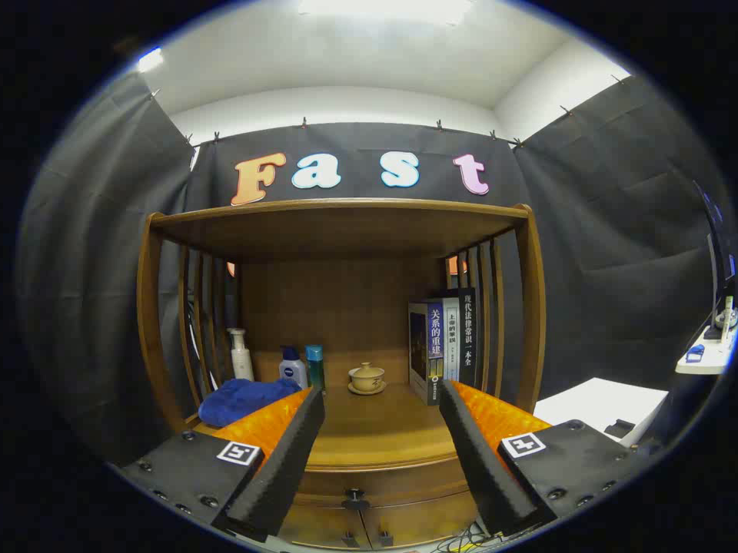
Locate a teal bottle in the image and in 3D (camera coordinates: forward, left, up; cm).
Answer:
[315,365], at (51.0, 11.9, -22.1)

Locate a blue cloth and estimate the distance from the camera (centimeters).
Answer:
(241, 399), 35.7 centimeters

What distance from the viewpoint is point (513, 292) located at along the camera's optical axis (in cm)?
102.4

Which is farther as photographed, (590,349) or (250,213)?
(590,349)

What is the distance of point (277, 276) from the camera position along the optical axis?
0.612m

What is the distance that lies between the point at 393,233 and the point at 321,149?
1056 mm

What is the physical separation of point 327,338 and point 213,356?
11.21 inches

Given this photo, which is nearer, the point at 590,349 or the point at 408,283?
the point at 408,283

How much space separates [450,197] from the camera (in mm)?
1170

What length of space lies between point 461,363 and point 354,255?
35.9 cm

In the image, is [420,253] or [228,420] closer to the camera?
[228,420]

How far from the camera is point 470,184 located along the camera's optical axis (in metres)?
1.199

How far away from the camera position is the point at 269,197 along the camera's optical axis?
1.091 metres

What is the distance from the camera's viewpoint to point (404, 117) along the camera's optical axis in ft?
4.271

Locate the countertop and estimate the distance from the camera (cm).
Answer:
(379, 431), 34.6 cm

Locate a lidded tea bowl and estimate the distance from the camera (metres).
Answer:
(367,379), 0.503 metres

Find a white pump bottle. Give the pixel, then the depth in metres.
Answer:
[239,355], 0.485 metres

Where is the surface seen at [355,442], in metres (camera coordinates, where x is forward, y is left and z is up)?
(0.311, 0.024, -0.295)

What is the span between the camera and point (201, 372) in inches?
14.27

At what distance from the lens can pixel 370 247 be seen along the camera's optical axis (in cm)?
51.4

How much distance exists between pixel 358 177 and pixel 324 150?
273mm

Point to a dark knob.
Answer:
[356, 496]

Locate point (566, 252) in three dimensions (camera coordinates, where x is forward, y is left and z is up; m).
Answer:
(0.960, -0.977, 0.153)
